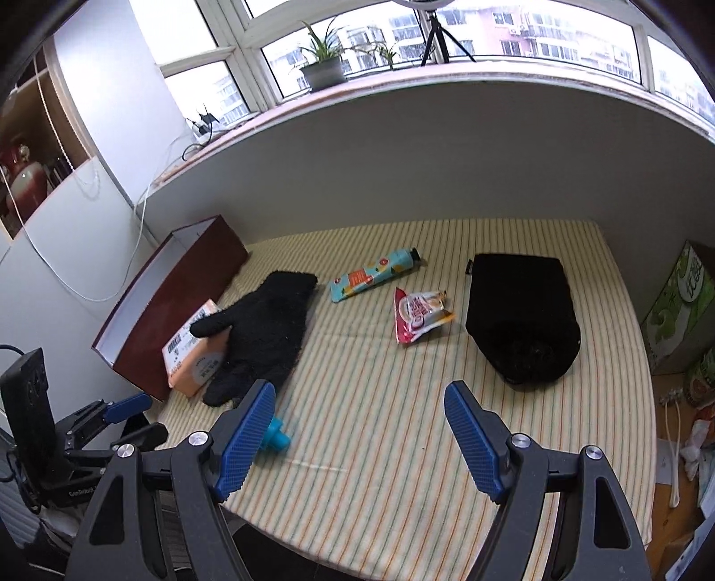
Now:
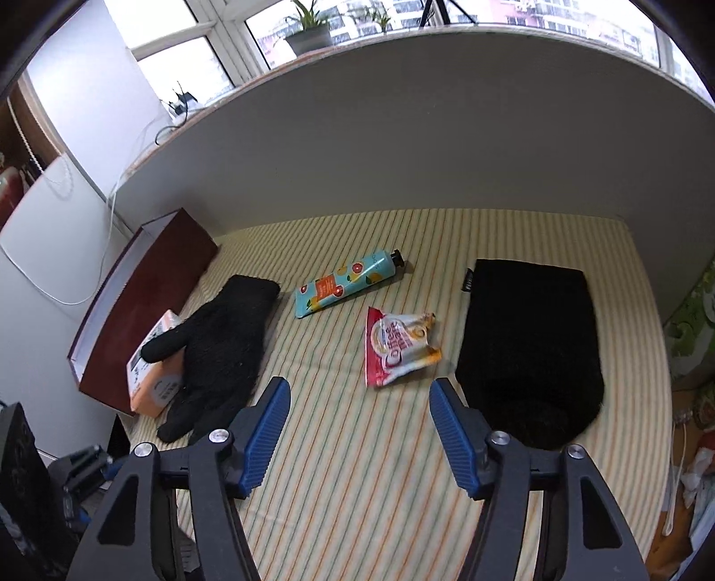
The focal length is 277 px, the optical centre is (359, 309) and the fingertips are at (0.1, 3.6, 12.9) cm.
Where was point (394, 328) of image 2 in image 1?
[417, 301]
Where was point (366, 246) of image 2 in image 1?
[387, 248]
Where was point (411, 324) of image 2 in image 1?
[429, 298]
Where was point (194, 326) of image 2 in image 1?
[239, 310]
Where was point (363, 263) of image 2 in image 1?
[388, 258]
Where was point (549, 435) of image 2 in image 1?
[542, 361]
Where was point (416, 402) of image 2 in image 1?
[437, 353]
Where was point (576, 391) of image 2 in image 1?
[561, 336]
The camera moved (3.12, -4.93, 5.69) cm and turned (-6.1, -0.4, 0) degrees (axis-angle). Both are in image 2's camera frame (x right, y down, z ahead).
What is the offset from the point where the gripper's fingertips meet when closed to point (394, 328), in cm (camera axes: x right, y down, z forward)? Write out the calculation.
In image 1: (417, 301)
Lens distortion: small
With the camera's turn undone = (417, 301) rotated by (6.1, 0.4, 0) degrees = (420, 271)
Shift in y = 271 - 328 = -57 px
Pixels from centre = 271 - 309 = -38 px
Depth = (focal length * move down - pixels from centre * move ahead) / shift = (277 * (-4.93) - (-38) * 5.69) / (-57) = (-1365.61 - (-216.22)) / (-57) = -1149.39 / (-57) = 20.2 cm
Right of the camera = (x - centre x) * depth / focal length = (394 - 359) * 20.2 / 277 = 2.6 cm
Down from the camera = (y - centre y) * depth / focal length = (328 - 309) * 20.2 / 277 = 1.4 cm
From the fingertips = (right, down, depth) - fingertips = (2.6, 1.4, 20.2) - (0.1, 3.6, 12.9) = (2.5, -2.2, 7.3) cm
Between the fingers? no
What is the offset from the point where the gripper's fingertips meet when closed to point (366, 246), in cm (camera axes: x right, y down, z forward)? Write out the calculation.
In image 1: (387, 248)
Lens distortion: small
With the camera's turn undone = (387, 248) rotated by (6.1, 0.4, 0) degrees = (390, 216)
Shift in y = 216 - 246 = -30 px
Pixels from centre = 216 - 309 = -93 px
Depth = (focal length * move down - pixels from centre * move ahead) / shift = (277 * (-4.93) - (-93) * 5.69) / (-30) = (-1365.61 - (-529.17)) / (-30) = -836.44 / (-30) = 27.9 cm
Right of the camera = (x - centre x) * depth / focal length = (366 - 359) * 27.9 / 277 = 0.7 cm
Down from the camera = (y - centre y) * depth / focal length = (246 - 309) * 27.9 / 277 = -6.3 cm
From the fingertips = (right, down, depth) - fingertips = (0.7, -6.3, 27.9) - (0.1, 3.6, 12.9) = (0.6, -9.9, 15.0) cm
Between the fingers? no
